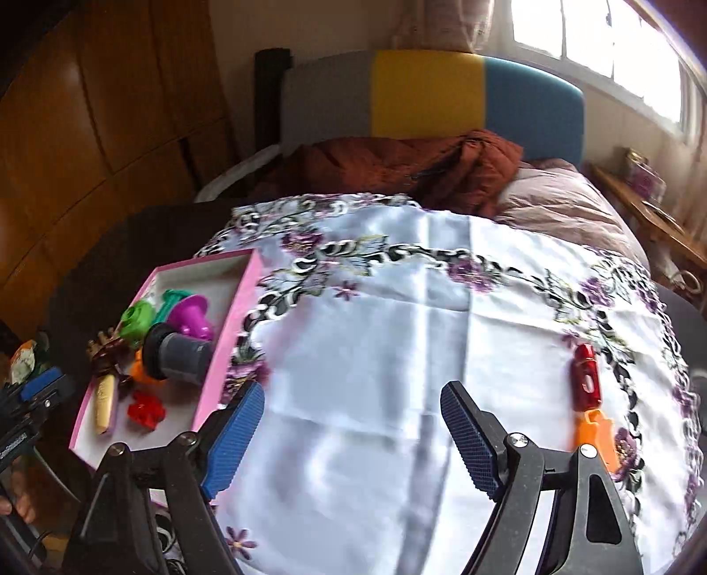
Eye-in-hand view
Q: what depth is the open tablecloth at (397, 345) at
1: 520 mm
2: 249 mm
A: 2
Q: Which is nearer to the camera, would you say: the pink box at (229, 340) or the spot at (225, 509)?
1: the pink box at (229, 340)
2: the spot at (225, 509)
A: 2
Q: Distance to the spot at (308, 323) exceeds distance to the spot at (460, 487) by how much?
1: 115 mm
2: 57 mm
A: 1
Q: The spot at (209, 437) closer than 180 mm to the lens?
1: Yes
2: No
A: 1
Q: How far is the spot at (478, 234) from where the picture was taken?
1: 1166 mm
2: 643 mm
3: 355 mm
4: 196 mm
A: 3
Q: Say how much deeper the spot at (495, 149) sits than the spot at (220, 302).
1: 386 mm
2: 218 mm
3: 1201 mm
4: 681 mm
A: 2
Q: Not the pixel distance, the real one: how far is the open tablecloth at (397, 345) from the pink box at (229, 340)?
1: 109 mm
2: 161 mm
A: 2
